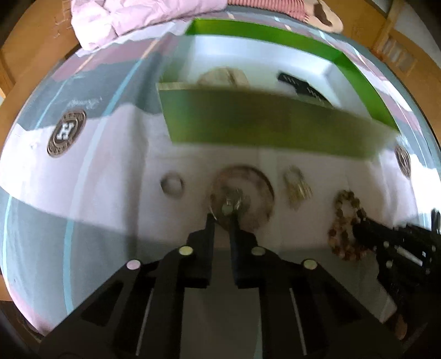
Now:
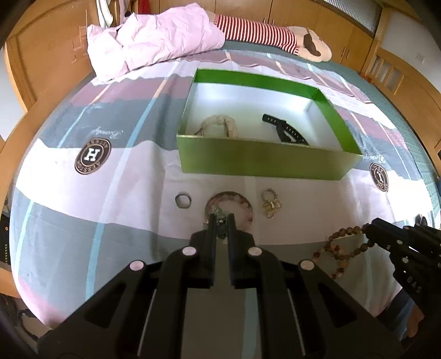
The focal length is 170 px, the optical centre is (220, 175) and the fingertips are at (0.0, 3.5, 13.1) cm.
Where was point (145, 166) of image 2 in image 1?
[121, 137]
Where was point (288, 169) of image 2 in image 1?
[315, 140]
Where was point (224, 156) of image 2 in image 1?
[229, 117]
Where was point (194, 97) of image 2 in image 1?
[190, 49]
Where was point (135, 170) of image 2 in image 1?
[108, 145]
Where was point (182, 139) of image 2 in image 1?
[167, 92]
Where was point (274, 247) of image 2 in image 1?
[299, 244]
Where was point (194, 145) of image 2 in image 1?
[187, 100]
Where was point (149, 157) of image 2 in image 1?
[127, 125]
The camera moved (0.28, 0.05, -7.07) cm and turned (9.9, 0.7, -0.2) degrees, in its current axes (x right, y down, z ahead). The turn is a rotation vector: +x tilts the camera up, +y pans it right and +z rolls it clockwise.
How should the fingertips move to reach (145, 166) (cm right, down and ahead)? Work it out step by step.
In image 1: (121, 137)
Lens distortion: too large to triangulate
Depth by eye ≈ 22.2 cm
Right of the camera ≈ -10.5 cm
Down from the camera ≈ -1.3 cm
From the fingertips = (right, down, depth) − fingertips = (-10.5, -1.3, 22.2) − (0.0, 3.5, 13.1) = (-10.5, -4.8, 9.1) cm
Between the fingers? no
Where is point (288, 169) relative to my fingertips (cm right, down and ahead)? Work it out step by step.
In image 1: (315, 140)
Lens distortion: too large to triangulate
Depth by eye ≈ 22.7 cm
Right of the camera ≈ 9.8 cm
Down from the camera ≈ -0.8 cm
From the fingertips = (right, down, depth) − fingertips = (9.8, -0.8, 22.7) − (0.0, 3.5, 13.1) = (9.8, -4.3, 9.6) cm
Between the fingers? no
